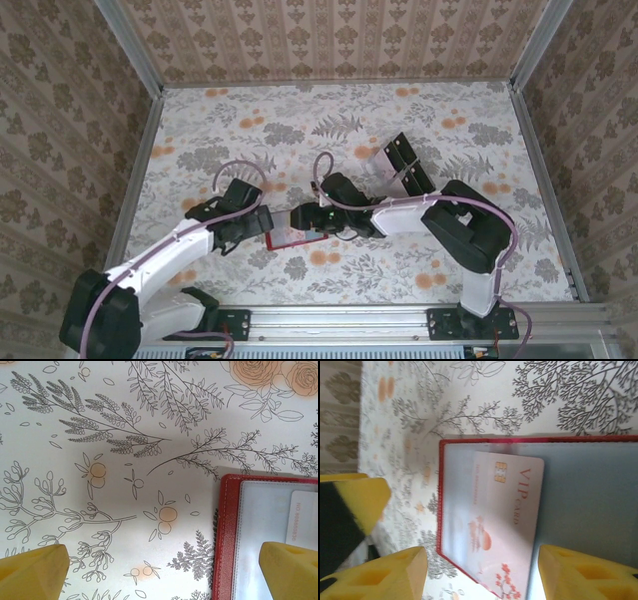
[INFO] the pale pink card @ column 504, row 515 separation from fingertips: 3.5 cm.
